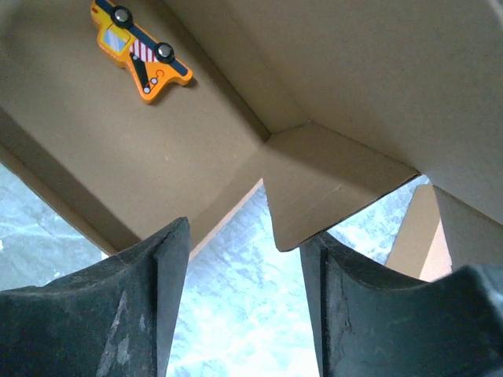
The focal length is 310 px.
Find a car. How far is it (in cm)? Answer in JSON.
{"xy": [151, 60], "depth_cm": 24.8}
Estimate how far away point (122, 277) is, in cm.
7.6
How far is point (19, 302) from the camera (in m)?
0.042
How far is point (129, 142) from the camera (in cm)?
25.4
